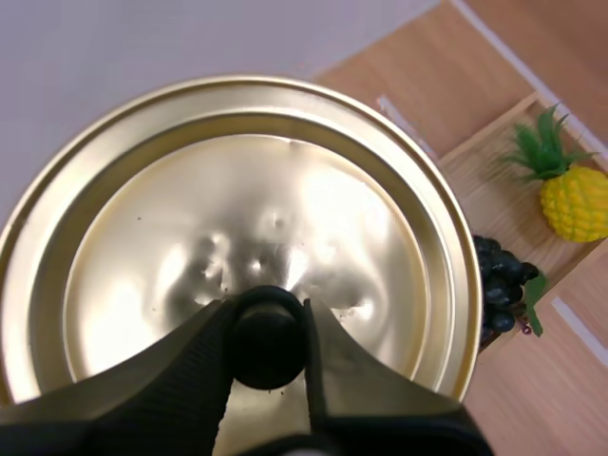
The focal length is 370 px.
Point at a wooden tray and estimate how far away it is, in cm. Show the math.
Pixel: (501, 206)
Edge pixels: (488, 126), (566, 275)
Apparent span = sqrt((566 - 488)^2 + (275 - 126)^2) = 168 px
Actual span ≈ 15.9 cm
Depth = focal length * actual span / apparent span = 370 * 15.9 / 168 = 35.0 cm
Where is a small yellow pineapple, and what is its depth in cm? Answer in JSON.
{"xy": [575, 190], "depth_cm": 31.3}
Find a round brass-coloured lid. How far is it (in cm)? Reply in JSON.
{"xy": [218, 187], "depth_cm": 16.6}
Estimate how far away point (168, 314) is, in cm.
15.7
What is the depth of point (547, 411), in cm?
32.0
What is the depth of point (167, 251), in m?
0.16
